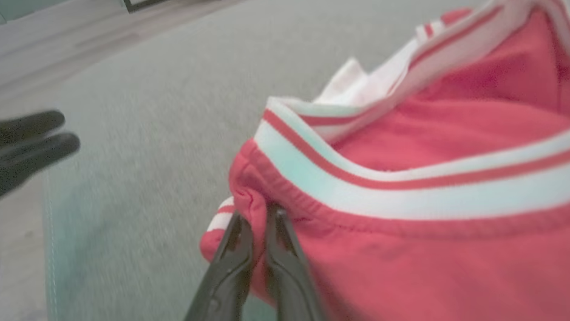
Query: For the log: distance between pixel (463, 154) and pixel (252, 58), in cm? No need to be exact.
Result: 19 cm
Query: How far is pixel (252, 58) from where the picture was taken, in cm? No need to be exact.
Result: 27 cm
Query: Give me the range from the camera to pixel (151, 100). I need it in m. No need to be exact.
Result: 0.26 m
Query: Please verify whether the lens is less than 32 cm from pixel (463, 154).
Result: Yes
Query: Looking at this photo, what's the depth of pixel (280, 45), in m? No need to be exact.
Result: 0.28 m
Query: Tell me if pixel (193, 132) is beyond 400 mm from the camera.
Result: No
